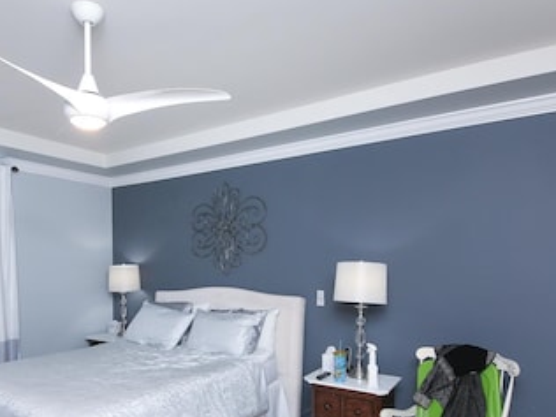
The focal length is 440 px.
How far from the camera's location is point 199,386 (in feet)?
8.66

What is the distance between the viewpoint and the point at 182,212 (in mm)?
4429

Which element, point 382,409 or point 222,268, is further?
point 222,268

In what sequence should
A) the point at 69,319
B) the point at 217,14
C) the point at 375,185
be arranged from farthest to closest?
the point at 69,319 > the point at 375,185 > the point at 217,14

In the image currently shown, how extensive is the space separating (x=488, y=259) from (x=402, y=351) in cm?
83

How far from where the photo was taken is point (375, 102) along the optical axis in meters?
3.15

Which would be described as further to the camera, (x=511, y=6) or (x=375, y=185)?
(x=375, y=185)

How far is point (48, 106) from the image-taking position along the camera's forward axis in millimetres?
3184

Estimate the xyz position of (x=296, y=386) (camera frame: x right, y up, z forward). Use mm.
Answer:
(136, -1439, 3450)

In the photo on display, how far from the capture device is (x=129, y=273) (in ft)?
14.4

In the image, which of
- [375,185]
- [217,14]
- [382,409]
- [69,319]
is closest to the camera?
[217,14]

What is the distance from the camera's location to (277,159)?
395 centimetres

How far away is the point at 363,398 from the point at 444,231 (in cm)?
126

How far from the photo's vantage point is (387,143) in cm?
350

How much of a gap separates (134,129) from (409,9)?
2.35 m

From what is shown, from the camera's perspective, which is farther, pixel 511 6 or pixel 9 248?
pixel 9 248

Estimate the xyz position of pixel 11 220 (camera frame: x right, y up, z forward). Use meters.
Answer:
(-2.48, -0.11, 3.80)

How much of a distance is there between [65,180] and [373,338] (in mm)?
3402

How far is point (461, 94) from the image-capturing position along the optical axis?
293 cm

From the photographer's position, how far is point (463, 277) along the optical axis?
3112 mm

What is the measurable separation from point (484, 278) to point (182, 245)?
2.64m

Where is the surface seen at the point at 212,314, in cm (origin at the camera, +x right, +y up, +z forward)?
(-58, -91, 364)

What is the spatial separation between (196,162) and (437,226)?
2266 millimetres
